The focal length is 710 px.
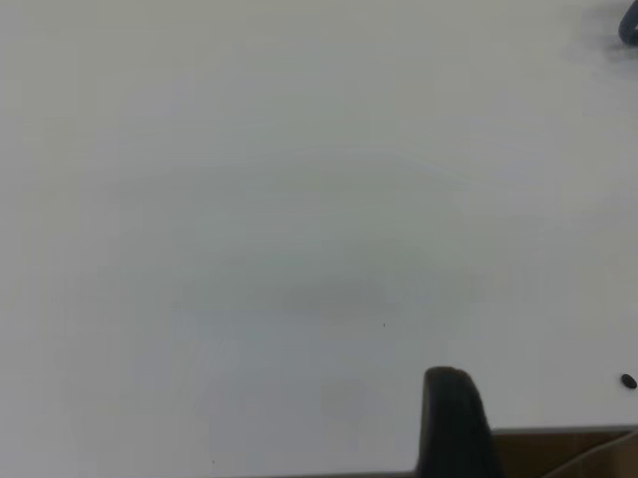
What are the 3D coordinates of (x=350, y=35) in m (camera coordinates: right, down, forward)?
(0.027, -0.172, 0.609)

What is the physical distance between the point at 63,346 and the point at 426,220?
0.271 metres

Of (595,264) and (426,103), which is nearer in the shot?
(595,264)

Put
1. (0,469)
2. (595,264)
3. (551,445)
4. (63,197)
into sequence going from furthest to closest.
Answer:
(551,445), (63,197), (595,264), (0,469)

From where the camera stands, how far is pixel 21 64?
603 mm

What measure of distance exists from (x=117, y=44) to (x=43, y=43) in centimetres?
6.2

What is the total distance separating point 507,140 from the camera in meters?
0.558

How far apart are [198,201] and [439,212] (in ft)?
0.592

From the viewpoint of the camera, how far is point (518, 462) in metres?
1.156

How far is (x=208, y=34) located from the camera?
61.3 centimetres

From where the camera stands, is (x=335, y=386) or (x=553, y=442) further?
(x=553, y=442)

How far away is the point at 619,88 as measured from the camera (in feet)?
1.895

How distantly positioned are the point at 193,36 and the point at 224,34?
2.6 cm

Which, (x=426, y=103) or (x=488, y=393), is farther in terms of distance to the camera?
(x=426, y=103)

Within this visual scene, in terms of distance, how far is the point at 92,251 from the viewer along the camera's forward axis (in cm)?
52.4

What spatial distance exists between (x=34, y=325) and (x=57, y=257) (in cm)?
5.3

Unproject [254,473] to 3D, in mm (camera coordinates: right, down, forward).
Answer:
(-41, 149, 452)

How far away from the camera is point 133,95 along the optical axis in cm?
58.6

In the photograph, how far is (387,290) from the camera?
504mm

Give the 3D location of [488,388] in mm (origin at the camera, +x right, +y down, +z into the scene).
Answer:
(112, 100, 471)

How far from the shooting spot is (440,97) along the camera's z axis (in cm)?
57.8

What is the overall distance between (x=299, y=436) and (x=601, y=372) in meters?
0.205

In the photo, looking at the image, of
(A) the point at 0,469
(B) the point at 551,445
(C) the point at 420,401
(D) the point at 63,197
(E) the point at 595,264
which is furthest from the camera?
(B) the point at 551,445
